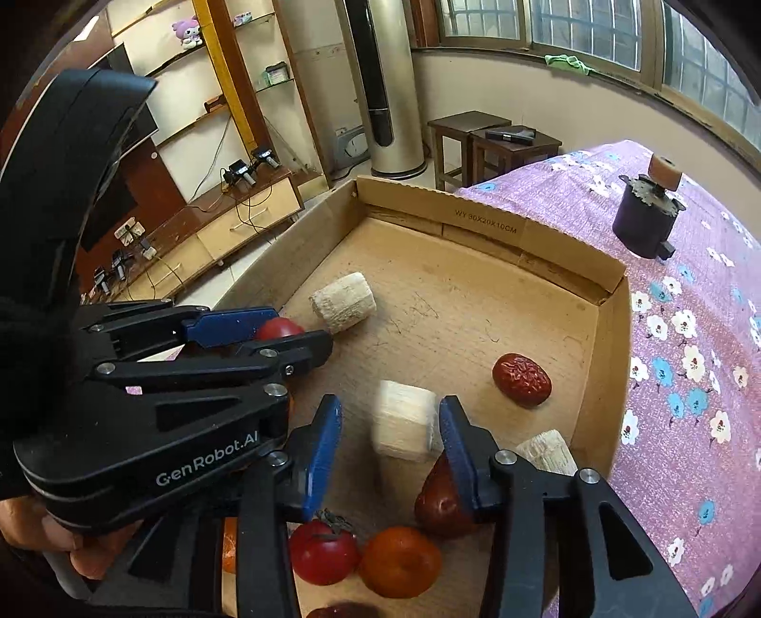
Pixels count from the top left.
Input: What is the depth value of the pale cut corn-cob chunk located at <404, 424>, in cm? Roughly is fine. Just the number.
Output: 11
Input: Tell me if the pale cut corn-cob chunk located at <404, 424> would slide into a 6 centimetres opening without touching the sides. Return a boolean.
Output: True
